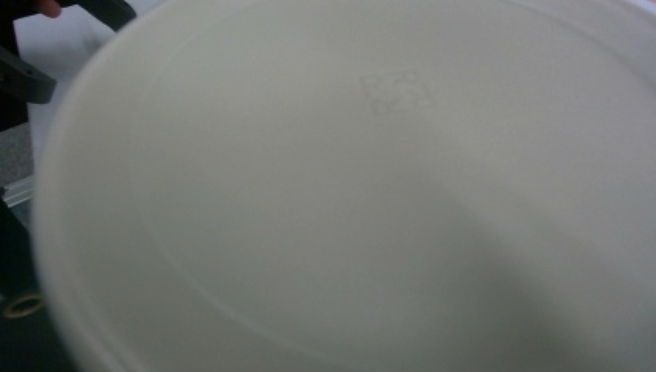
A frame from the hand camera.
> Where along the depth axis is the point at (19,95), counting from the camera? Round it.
~7 in.
